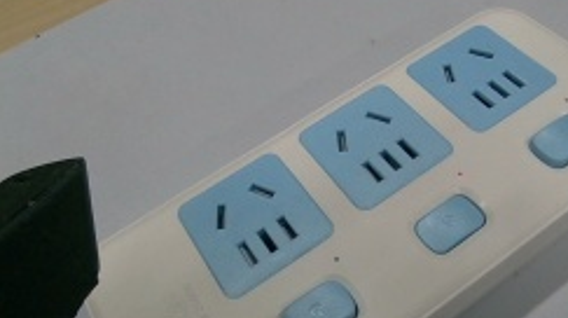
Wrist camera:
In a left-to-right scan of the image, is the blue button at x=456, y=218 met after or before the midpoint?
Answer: after
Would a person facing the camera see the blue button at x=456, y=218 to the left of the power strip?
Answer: yes
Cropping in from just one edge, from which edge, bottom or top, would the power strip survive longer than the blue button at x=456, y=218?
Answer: top
